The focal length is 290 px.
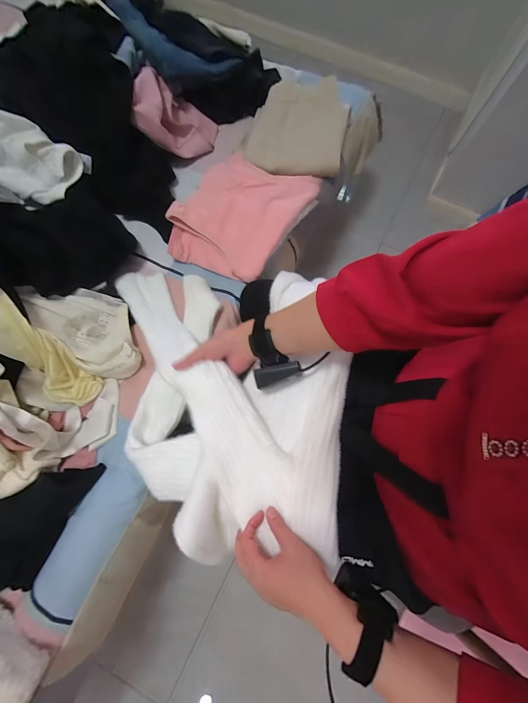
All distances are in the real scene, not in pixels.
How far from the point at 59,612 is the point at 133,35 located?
3.861ft

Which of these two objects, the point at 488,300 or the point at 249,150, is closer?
the point at 488,300

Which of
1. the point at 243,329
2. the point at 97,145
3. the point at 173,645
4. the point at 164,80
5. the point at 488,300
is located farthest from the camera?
the point at 173,645

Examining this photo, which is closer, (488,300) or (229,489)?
(488,300)

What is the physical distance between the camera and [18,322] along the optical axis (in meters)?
0.488

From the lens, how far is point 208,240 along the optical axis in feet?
2.116

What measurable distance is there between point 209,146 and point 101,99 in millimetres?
260

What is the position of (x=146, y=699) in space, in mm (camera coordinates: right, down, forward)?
(-300, 887, 728)

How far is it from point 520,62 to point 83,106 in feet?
3.811

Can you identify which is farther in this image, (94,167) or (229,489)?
(94,167)

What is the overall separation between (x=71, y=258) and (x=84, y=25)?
0.473 m

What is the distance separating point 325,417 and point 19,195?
0.752m

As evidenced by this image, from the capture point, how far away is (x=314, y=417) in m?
0.418

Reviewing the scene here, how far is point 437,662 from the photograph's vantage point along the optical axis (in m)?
0.262

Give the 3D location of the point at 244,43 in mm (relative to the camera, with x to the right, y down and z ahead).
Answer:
(-59, -910, 845)

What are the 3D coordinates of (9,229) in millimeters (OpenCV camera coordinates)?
(-456, -219, 512)

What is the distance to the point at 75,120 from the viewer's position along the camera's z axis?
0.571 meters

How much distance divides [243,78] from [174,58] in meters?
0.171

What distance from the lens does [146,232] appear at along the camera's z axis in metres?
0.736

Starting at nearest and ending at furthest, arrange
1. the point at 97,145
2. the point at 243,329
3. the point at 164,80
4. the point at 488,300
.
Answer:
1. the point at 488,300
2. the point at 243,329
3. the point at 97,145
4. the point at 164,80

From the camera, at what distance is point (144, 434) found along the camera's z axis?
1.627 ft

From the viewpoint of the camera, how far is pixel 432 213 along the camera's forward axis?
1.198 metres

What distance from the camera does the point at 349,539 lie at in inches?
15.80
